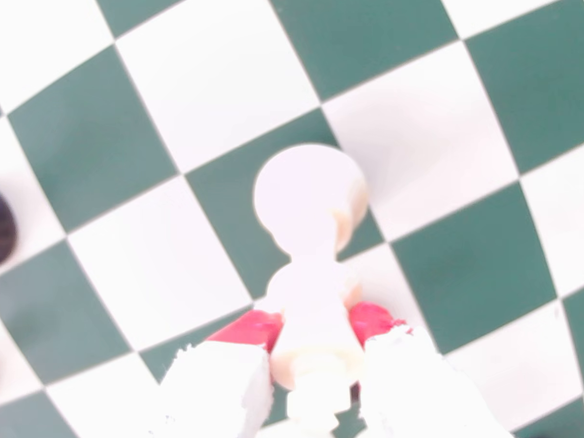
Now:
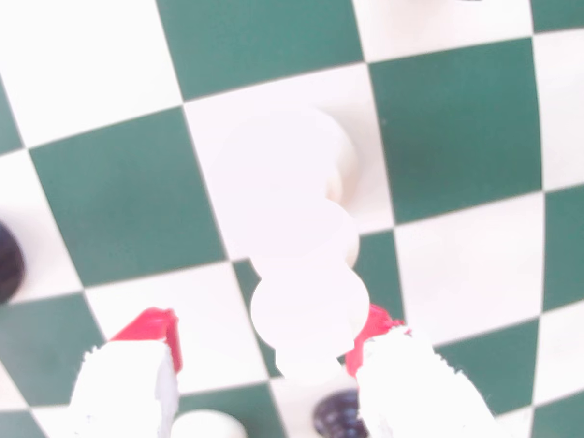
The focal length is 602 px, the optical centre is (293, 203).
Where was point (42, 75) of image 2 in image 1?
[10, 53]
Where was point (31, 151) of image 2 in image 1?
[9, 116]
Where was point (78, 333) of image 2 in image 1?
[68, 284]
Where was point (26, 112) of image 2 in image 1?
[2, 86]
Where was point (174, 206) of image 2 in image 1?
[123, 134]
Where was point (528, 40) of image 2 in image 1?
out of view
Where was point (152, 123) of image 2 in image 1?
[93, 66]
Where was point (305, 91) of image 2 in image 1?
[202, 7]
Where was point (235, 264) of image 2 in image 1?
[184, 177]
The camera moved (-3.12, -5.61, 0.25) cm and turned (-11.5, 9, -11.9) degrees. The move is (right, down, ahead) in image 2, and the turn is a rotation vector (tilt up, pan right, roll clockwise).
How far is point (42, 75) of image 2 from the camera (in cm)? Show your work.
In image 1: (10, 53)
Lens distortion: too large to triangulate
Depth by eye ≈ 11.2 cm
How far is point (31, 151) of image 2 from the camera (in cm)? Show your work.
In image 1: (9, 116)
Lens distortion: too large to triangulate
Depth by eye ≈ 11.9 cm
